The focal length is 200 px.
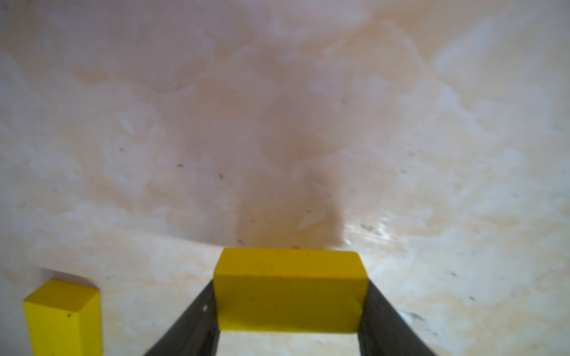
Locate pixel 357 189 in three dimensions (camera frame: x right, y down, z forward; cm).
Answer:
(3.5, 0.6, 10.2)

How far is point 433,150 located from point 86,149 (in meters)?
0.169

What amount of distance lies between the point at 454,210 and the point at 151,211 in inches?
6.32

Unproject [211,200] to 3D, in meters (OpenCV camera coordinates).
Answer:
(-0.040, 0.012, 0.106)

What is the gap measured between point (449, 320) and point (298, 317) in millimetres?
113

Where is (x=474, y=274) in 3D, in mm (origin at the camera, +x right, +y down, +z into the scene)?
(108, 53, 116)

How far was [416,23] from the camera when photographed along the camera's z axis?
0.080m

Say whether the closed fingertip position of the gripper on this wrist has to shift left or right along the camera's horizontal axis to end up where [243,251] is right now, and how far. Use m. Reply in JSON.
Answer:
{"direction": "left", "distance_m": 0.019}

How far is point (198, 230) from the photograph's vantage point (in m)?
0.112

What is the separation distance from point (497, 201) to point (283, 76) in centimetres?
12.2

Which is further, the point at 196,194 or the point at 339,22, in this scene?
the point at 196,194

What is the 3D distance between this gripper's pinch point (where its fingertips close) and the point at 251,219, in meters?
0.037

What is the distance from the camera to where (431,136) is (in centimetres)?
9.4

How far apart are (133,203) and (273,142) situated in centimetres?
8.2

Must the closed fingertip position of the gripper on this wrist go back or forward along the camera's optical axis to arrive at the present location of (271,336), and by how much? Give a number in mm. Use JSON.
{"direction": "forward", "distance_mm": 40}

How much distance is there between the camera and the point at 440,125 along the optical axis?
0.092 m

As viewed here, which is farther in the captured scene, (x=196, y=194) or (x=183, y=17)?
(x=196, y=194)

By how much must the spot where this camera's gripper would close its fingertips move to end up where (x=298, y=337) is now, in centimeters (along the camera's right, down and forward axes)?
(0.7, 5.2, 4.0)

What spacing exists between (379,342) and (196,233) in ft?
0.318

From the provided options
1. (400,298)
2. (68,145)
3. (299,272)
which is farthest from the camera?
(400,298)

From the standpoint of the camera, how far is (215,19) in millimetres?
82

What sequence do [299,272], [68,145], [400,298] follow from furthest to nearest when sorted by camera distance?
[400,298], [68,145], [299,272]

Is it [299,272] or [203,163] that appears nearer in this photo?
[299,272]

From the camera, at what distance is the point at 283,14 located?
81 millimetres

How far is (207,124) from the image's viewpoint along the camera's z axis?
0.094 metres

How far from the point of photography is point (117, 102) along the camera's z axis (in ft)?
0.303

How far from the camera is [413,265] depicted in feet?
0.379
